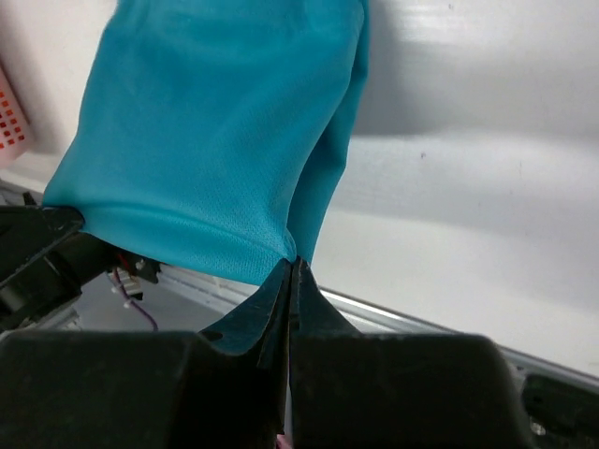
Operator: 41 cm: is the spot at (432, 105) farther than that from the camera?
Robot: No
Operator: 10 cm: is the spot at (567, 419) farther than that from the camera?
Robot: Yes
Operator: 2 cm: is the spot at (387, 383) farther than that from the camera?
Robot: Yes
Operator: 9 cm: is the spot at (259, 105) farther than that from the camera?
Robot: Yes
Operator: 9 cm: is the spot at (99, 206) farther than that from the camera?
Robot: Yes
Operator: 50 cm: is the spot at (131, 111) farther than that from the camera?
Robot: No
